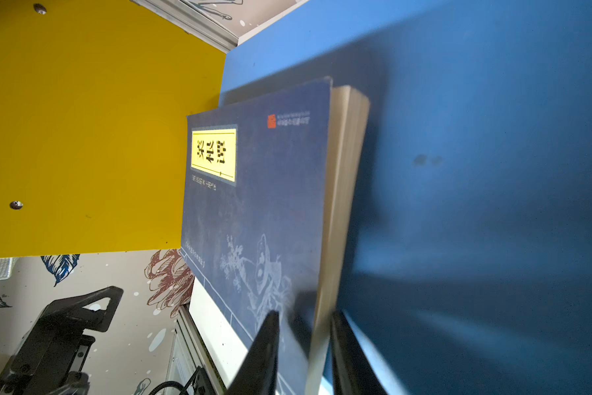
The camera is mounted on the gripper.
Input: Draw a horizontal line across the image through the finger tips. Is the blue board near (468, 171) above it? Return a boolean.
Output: true
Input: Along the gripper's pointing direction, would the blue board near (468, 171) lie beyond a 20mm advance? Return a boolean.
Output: false
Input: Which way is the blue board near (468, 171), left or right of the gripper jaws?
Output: right
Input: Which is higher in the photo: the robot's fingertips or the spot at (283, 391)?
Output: the robot's fingertips
